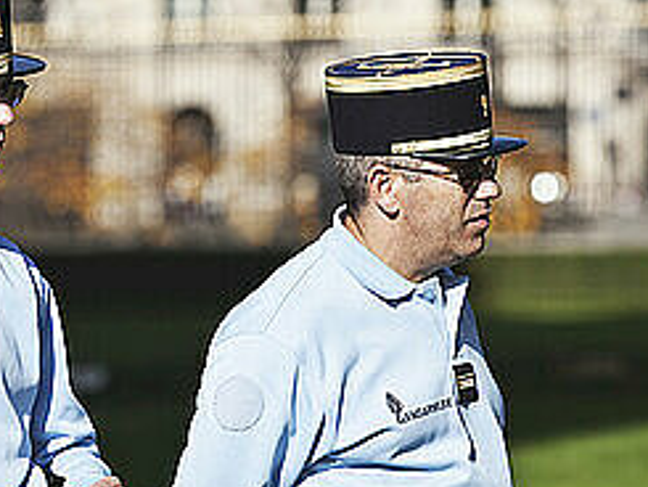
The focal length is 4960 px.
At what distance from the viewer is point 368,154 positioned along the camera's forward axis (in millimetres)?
8982

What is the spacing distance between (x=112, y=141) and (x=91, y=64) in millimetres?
893

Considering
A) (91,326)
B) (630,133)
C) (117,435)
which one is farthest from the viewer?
(630,133)

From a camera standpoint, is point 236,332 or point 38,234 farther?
point 38,234

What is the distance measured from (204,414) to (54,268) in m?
43.1

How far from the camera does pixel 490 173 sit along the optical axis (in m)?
9.04

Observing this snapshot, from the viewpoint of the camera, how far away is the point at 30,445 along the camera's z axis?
9075 millimetres

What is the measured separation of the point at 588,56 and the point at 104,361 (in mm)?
16513

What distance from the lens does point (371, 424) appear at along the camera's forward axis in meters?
8.73

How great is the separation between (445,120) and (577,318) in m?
42.9

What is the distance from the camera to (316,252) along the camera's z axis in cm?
902

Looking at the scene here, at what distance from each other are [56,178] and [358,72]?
42739mm

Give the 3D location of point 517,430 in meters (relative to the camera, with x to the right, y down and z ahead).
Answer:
(1.25, 1.21, 32.18)

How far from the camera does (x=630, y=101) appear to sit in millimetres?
67130

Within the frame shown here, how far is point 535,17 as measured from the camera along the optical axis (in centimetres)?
7547

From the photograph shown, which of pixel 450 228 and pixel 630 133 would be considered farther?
pixel 630 133

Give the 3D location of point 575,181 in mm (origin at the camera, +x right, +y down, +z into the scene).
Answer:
(3026, -749, 59834)

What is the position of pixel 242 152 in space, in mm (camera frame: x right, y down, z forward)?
(-896, -997, 54203)

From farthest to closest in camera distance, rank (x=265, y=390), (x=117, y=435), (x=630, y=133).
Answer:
(x=630, y=133), (x=117, y=435), (x=265, y=390)

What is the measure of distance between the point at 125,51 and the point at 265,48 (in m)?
5.42

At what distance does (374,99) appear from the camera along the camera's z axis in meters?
9.01

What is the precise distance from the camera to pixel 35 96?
2024 inches

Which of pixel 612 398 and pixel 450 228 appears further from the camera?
pixel 612 398
